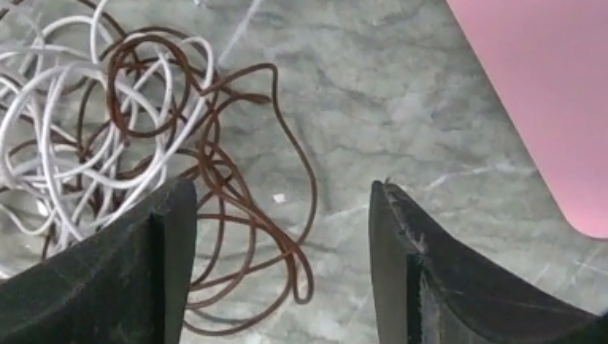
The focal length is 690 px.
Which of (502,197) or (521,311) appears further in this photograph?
(502,197)

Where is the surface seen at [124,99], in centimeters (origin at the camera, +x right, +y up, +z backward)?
(-7.1, 2.9, -27.0)

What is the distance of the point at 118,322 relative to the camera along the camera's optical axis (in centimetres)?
9.4

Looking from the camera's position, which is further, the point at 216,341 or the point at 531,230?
the point at 216,341

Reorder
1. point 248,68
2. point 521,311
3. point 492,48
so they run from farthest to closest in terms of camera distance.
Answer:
point 248,68 > point 492,48 > point 521,311

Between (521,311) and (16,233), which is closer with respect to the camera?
(521,311)

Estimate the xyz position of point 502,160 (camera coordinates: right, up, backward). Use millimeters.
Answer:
(70, 4, -242)

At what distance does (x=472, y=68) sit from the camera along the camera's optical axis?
24.2 cm

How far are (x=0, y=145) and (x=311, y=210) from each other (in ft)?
0.414

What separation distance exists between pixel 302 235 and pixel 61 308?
0.177 metres

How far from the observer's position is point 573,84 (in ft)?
0.762

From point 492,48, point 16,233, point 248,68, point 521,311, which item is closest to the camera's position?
point 521,311

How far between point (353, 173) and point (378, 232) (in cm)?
12.7

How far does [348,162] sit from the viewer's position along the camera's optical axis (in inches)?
9.98

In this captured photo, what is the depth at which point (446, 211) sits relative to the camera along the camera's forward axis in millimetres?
248

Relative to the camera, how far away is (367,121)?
251 millimetres

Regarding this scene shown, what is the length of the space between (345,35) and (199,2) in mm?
58

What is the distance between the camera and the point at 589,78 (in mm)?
231

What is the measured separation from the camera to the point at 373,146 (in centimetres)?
25.1

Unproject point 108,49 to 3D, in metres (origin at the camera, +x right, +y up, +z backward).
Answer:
(-0.076, 0.048, -0.267)

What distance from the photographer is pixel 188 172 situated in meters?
0.266

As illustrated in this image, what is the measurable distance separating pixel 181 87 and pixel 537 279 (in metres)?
0.148

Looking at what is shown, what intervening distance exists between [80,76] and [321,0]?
0.335 ft
